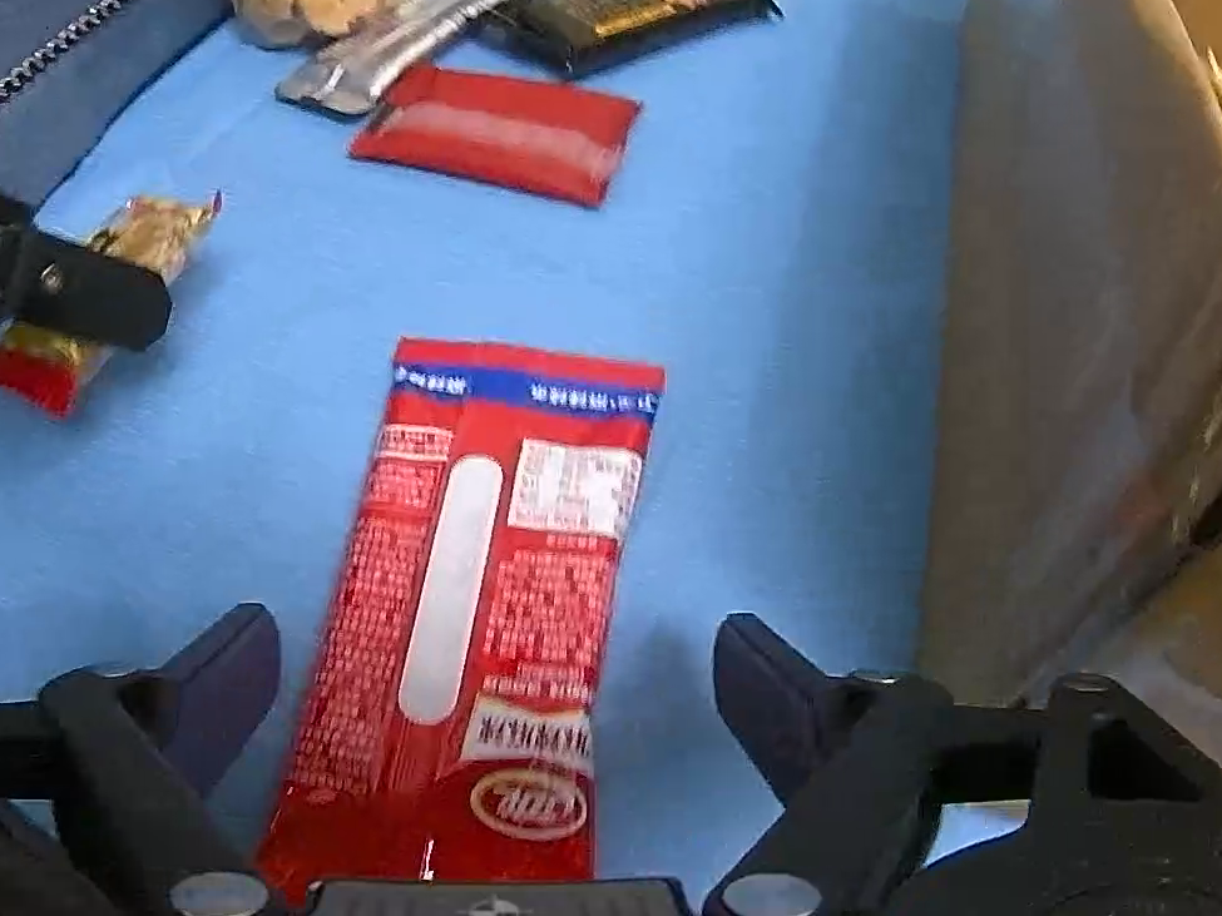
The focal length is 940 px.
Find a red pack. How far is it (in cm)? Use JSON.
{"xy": [440, 756], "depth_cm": 16.9}
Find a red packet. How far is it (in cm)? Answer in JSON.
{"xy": [544, 139], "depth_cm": 28.2}
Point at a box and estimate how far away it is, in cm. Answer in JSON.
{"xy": [1157, 399], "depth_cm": 9.6}
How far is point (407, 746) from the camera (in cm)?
17.0
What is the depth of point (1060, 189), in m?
0.155
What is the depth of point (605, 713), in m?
0.178
